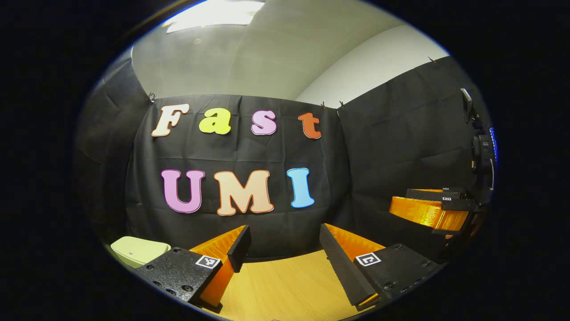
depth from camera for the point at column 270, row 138 916 mm
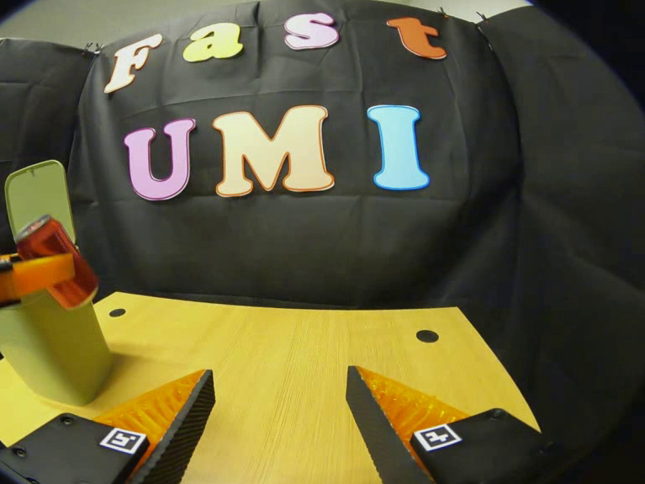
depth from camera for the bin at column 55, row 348 213 mm
